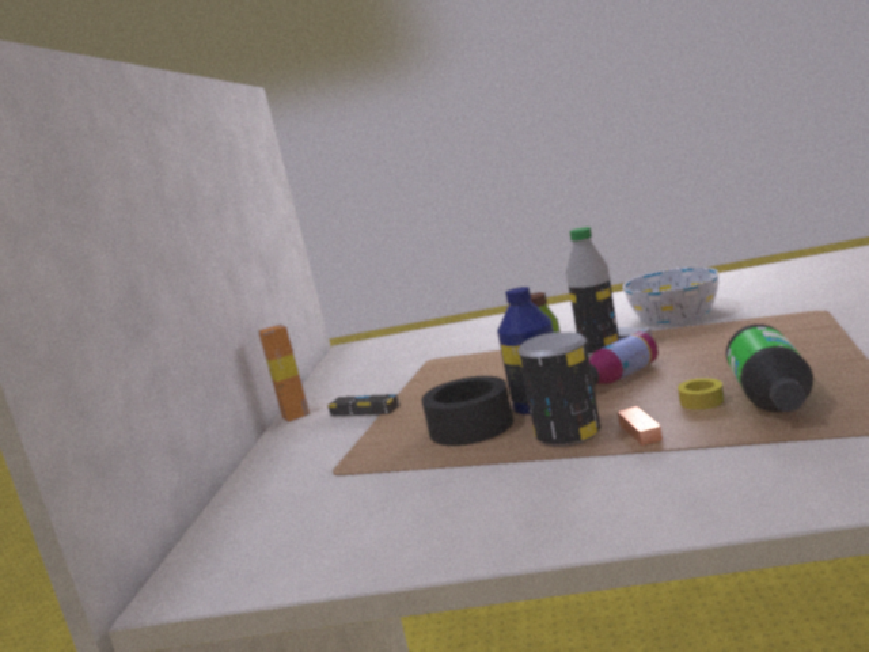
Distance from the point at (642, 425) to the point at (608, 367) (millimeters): 169 mm
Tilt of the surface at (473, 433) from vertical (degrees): 0°
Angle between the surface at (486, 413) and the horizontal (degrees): 90°
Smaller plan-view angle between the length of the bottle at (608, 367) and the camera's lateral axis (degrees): 36°
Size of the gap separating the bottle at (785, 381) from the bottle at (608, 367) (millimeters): 118 mm
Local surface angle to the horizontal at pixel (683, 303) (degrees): 73°
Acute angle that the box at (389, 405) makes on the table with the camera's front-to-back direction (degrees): 62°
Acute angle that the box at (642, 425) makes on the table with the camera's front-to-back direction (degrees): 4°
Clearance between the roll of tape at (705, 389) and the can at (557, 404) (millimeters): 96 mm
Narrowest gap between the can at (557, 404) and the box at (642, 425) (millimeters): 20 mm
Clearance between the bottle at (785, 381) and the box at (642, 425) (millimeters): 97 mm
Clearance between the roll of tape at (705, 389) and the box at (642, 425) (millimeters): 55 mm
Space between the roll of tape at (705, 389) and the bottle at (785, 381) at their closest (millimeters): 15 mm
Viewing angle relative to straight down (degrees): 77°
